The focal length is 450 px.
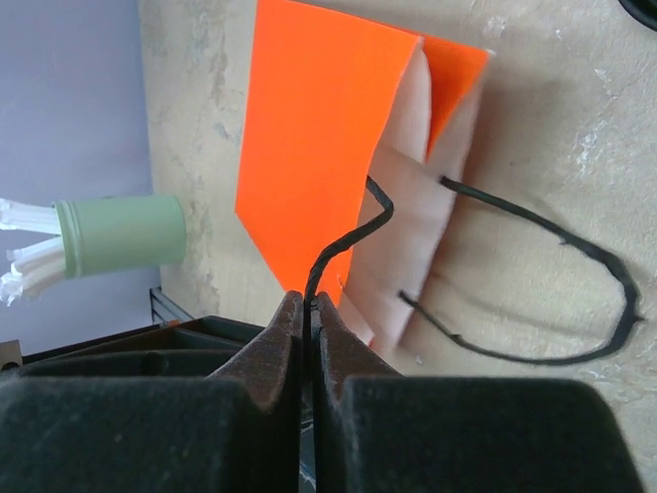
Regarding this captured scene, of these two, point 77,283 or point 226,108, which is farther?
point 77,283

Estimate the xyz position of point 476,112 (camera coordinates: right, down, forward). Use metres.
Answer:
(0.078, -0.071, 0.240)

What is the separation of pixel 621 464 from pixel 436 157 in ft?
0.73

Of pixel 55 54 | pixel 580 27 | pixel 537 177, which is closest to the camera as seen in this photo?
pixel 580 27

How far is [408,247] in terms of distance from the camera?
0.886ft

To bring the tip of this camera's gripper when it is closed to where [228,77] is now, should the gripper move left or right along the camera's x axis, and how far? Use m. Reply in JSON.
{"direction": "left", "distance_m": 0.097}

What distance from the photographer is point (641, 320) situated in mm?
191

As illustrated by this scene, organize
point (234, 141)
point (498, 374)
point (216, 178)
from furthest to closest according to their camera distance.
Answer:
point (216, 178), point (234, 141), point (498, 374)

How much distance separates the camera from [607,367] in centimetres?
20.3

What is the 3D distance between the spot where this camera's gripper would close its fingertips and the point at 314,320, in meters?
0.04

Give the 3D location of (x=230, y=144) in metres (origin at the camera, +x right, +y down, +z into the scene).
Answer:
(-0.106, -0.110, 0.480)

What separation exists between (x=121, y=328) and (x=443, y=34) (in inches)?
28.93

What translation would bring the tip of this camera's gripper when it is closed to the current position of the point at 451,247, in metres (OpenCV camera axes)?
(0.079, -0.017, 0.115)

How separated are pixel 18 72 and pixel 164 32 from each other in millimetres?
232

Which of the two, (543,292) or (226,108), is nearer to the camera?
(543,292)

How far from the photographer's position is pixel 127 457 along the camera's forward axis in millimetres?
30

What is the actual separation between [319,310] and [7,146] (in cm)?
71.1

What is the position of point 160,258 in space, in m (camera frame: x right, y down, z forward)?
(-0.241, 0.017, 0.631)

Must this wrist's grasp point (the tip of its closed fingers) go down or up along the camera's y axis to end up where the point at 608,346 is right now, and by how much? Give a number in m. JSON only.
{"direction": "down", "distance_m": 0.027}

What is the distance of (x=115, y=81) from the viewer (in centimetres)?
70.4

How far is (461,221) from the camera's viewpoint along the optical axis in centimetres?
25.6

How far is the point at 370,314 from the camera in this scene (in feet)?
0.98

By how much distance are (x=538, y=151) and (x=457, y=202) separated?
0.05m

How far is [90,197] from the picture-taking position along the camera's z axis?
2.326 ft

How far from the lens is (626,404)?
199mm

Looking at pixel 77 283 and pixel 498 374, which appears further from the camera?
pixel 77 283

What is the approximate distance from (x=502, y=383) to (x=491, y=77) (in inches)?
9.05
